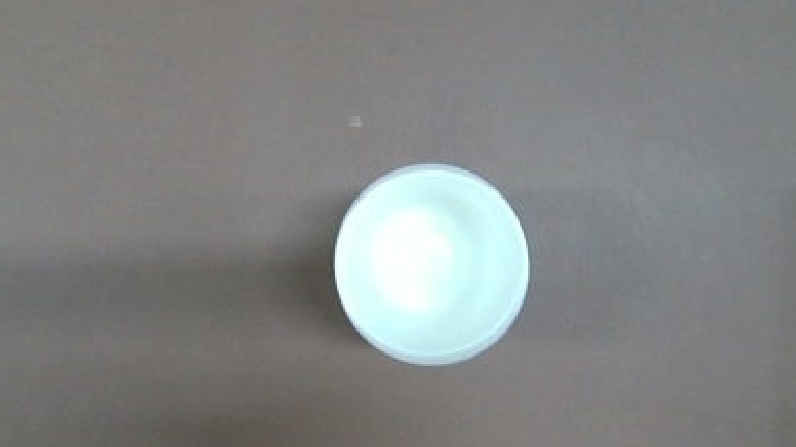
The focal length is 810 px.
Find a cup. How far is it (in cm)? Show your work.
Pixel: (433, 260)
Edges: (431, 165), (431, 364)
Size in the image = 364 - 165 = 199 px
Real size ≈ 8.9 cm
Depth = focal length · real size / size in the image = 810 · 8.9 / 199 = 36.2 cm
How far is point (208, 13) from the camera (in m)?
0.39
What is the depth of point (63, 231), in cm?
40.3
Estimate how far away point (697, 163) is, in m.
0.38
